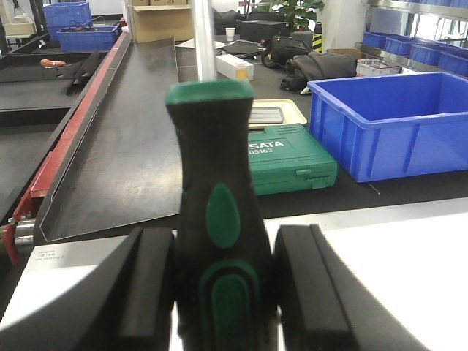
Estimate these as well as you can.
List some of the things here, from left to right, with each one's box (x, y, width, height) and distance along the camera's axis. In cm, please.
orange handled tool: [40, 58, 27, 9]; 241.6 cm
blue plastic bin: [43, 2, 49, 26]; 307.5 cm
blue plastic bin: [58, 26, 60, 25]; 279.9 cm
cardboard box: [127, 4, 67, 39]; 249.3 cm
cardboard box: [215, 54, 39, 26]; 176.5 cm
green SATA tool case: [249, 124, 89, 71]; 88.3 cm
black backpack: [261, 35, 51, 34]; 196.9 cm
blue plastic bin: [308, 72, 160, 110]; 83.5 cm

